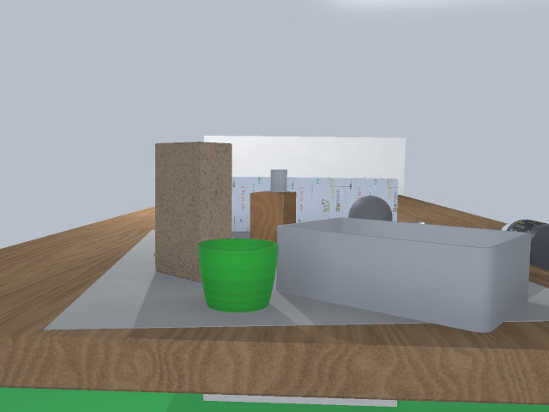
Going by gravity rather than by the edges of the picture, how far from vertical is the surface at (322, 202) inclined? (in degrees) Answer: 0
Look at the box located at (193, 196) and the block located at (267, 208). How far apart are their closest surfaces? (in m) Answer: 0.128
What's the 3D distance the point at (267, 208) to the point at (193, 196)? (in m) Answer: 0.183
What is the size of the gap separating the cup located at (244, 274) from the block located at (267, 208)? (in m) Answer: 0.210
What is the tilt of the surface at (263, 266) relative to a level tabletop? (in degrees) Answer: 84
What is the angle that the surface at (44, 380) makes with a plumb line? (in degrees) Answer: 0
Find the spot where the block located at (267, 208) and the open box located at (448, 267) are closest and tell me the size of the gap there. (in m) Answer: 0.131
